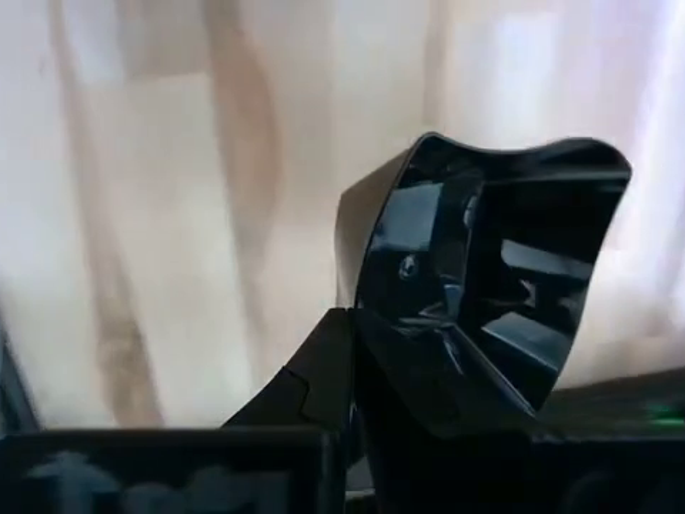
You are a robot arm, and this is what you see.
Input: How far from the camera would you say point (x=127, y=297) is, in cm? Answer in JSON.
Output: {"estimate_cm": 18.2}
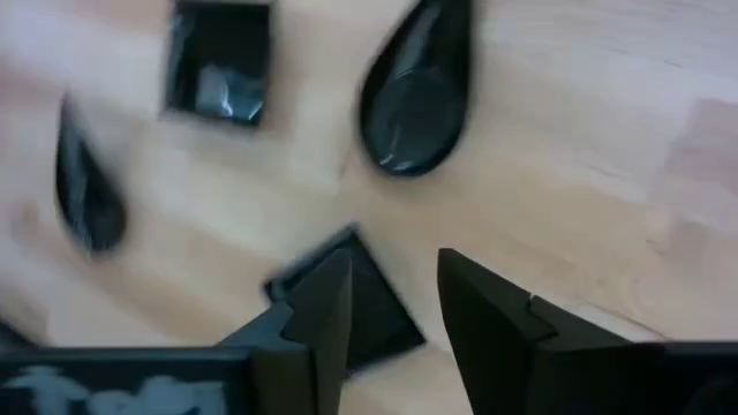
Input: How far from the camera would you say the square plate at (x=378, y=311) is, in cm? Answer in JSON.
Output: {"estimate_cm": 17.7}
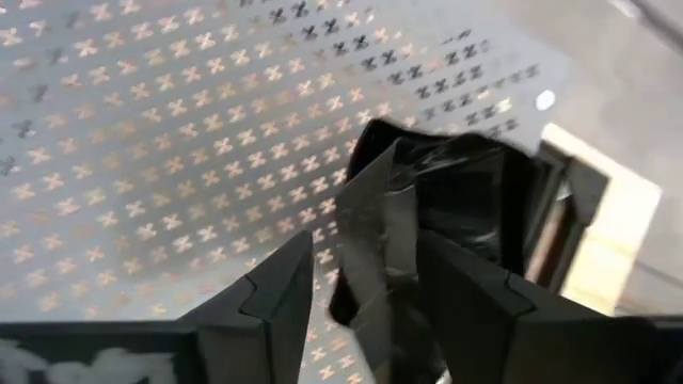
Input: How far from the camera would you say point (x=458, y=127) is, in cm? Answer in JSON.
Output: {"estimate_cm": 18.9}
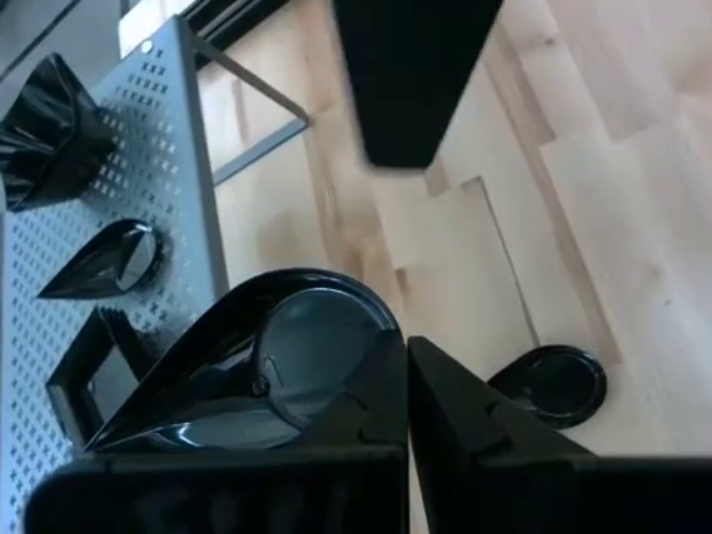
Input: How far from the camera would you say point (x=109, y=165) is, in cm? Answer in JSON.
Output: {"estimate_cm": 34.3}
